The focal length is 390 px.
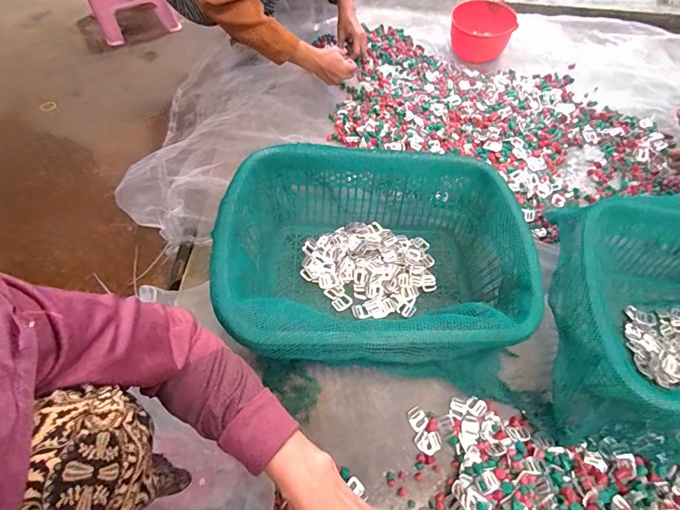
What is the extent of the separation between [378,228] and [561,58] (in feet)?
3.09

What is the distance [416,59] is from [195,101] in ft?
2.09

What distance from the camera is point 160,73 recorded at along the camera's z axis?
1.31 metres

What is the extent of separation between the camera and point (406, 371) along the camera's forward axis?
53.3 centimetres

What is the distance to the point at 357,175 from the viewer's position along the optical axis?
69.0 centimetres

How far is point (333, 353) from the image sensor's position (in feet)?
1.58

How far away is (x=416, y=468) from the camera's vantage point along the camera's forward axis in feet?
1.85

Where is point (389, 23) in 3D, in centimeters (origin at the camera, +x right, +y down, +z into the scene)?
(16.3, -75.1, 124.9)

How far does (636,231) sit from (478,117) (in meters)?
0.43

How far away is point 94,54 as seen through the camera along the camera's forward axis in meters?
1.36

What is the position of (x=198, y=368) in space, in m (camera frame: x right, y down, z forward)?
(-0.124, 0.101, 0.358)

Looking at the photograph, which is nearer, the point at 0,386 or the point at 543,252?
the point at 0,386

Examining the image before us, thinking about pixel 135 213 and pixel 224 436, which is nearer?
pixel 224 436

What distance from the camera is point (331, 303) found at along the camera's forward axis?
692 mm

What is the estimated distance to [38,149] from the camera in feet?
3.58

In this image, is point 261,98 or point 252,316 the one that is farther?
point 261,98

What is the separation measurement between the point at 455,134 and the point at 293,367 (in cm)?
63.6

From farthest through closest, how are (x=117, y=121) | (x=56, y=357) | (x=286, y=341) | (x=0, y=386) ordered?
(x=117, y=121), (x=286, y=341), (x=56, y=357), (x=0, y=386)

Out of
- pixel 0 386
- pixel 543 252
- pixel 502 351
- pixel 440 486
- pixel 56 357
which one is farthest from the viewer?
pixel 543 252

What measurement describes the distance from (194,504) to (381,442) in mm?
259

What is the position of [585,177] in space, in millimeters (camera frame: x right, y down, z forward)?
(594, -188, 891)

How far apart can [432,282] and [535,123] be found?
0.56m

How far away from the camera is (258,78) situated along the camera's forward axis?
3.144ft
